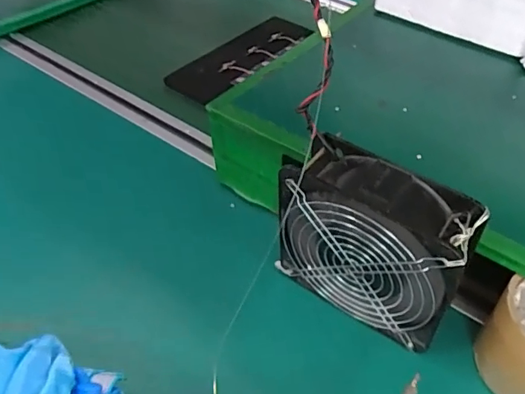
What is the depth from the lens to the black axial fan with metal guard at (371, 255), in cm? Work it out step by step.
Edge pixels: (279, 174), (468, 261)
True span parallel to the image plane ≈ 17.4 cm
Apparent span = √((468 - 279)² + (261 - 174)²) = 208 px
Focal length ≈ 480 px
Depth = focal length · true span / apparent span = 480 · 17.4 / 208 = 40.2 cm
